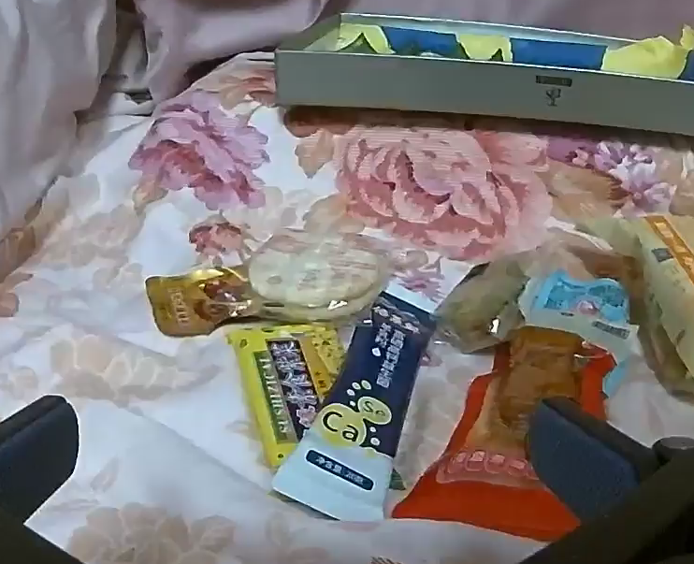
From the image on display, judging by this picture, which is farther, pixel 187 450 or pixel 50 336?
pixel 50 336

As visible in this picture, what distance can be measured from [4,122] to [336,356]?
0.25 metres

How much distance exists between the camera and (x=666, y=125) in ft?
1.38

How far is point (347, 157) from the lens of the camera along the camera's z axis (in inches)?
18.70

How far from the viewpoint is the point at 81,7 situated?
0.47 metres

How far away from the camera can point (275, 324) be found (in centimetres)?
36.7

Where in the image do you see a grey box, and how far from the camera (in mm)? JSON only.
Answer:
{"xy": [520, 81], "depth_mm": 419}

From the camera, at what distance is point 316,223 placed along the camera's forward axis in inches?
18.22

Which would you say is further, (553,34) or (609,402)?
(553,34)

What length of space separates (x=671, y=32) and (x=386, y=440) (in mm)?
650

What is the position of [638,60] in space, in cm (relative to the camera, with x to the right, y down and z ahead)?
(28.3, -20.8, 60.8)

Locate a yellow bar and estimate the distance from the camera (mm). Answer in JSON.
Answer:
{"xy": [282, 393], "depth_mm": 315}

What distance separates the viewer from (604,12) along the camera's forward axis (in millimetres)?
691

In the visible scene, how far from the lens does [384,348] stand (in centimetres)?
34.3

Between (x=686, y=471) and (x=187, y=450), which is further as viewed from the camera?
(x=187, y=450)

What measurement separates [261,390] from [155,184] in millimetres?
217

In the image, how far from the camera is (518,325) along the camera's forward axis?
1.154 ft

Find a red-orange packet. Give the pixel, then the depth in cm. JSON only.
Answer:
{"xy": [511, 431], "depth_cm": 29.5}

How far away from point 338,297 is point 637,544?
0.951 feet

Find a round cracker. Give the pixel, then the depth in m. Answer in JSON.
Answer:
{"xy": [315, 277], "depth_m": 0.363}

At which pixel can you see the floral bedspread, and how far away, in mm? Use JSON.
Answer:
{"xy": [108, 403], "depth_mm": 302}

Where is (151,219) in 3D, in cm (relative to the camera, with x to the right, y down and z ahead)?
(-12.7, -4.0, 44.3)
